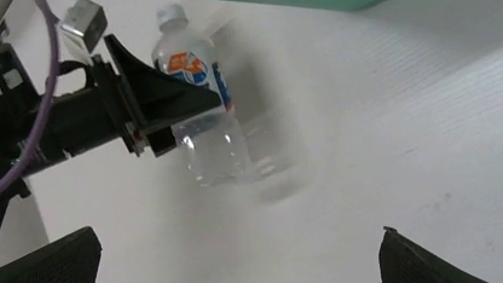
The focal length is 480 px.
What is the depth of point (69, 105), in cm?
43.9
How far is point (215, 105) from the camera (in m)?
0.452
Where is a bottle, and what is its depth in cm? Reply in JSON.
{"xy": [210, 138], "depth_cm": 46.9}
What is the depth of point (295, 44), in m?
0.490
